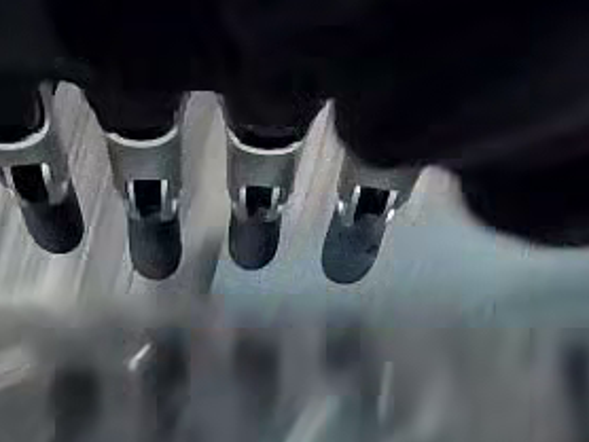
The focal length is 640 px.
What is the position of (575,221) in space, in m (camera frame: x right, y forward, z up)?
(0.035, 0.082, 0.000)

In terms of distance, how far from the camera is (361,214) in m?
0.142

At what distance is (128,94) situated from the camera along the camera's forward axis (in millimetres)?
95

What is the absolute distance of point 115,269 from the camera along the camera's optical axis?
60.8 cm

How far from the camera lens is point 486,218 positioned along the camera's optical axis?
0.094m

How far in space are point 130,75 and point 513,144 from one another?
5.0 centimetres

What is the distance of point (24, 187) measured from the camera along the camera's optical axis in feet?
0.466

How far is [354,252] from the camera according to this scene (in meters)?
0.157

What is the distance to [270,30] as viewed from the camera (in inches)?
2.80

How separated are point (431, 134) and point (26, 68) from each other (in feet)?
0.192

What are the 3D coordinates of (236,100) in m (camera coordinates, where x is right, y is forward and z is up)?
(-0.008, 0.094, 0.017)

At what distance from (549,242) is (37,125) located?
90 millimetres

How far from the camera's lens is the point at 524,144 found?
0.244 ft

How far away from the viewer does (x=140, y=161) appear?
0.475 ft

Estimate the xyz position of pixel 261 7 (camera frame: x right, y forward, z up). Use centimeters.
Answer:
(-0.3, 6.8, 2.1)
